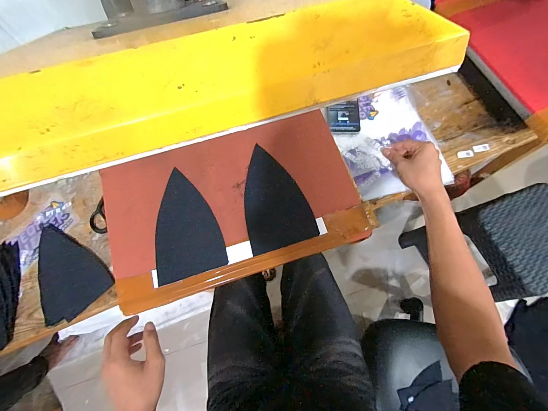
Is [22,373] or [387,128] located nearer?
[387,128]

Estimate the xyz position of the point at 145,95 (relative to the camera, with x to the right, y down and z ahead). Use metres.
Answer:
(-0.073, -0.063, 0.151)

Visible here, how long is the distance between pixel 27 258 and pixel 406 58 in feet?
2.396

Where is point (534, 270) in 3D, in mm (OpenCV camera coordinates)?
(751, 186, 761)

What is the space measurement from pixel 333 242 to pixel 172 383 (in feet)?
3.906

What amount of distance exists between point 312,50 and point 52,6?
0.618 meters

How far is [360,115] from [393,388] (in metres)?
0.752

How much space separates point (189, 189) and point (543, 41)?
860 mm

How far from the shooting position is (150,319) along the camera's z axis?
3.631ft

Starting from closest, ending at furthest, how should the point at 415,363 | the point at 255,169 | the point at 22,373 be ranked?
the point at 255,169, the point at 415,363, the point at 22,373

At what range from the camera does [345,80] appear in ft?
0.549

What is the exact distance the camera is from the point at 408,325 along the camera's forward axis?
0.806 m

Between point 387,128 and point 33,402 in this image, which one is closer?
point 387,128

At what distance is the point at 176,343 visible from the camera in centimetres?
119.9

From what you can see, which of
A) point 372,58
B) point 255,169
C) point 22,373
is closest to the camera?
point 372,58

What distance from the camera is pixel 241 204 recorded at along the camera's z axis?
0.408 metres

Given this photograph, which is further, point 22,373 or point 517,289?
point 22,373

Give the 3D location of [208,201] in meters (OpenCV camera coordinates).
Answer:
(-0.101, -0.006, 0.411)

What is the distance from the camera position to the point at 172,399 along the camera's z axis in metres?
1.143

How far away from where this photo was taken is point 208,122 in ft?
0.525

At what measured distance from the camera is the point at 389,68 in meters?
0.171

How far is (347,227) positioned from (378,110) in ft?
1.206

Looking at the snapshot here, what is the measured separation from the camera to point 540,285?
743 mm
